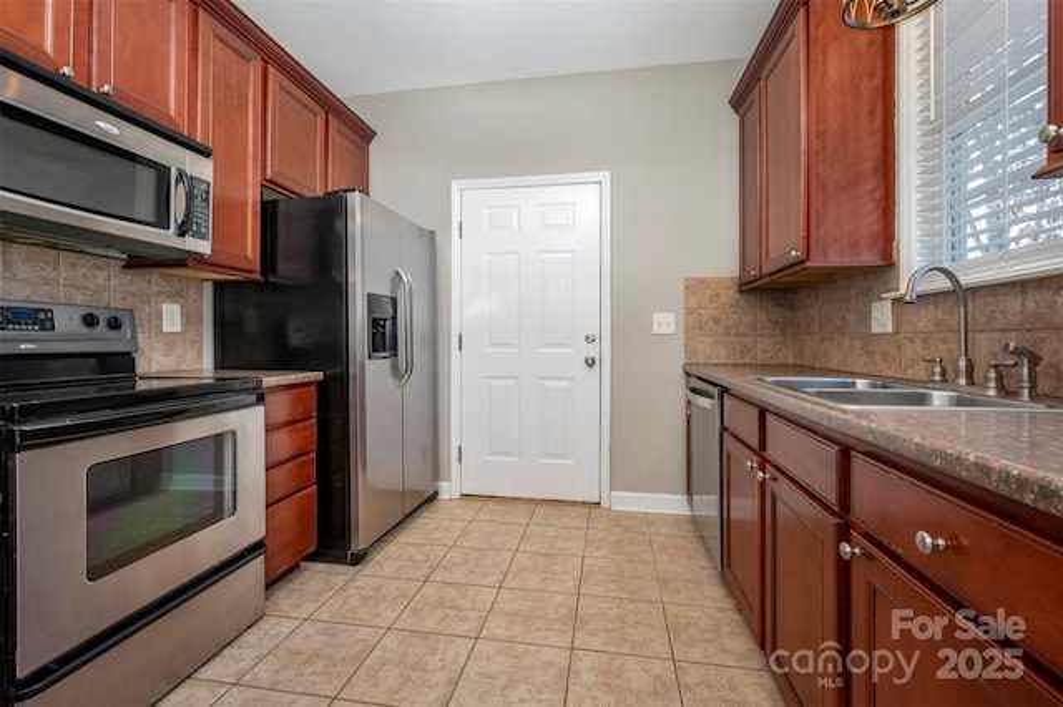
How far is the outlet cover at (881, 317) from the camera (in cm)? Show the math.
Endpoints: (881, 299), (881, 334)
True span: about 13.4 cm
Span in the image = 334 - 299 = 35 px
Focal length: about 470 px
Distance from the camera = focal length * true span / span in the image = 470 * 13.4 / 35 = 179.9 cm
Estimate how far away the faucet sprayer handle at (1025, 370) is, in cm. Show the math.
Endpoints: (1011, 341), (1030, 400)
True span: about 15.1 cm
Span in the image = sqrt((1030 - 1011)^2 + (400 - 341)^2) = 62 px
Distance from the camera = focal length * true span / span in the image = 470 * 15.1 / 62 = 114.5 cm
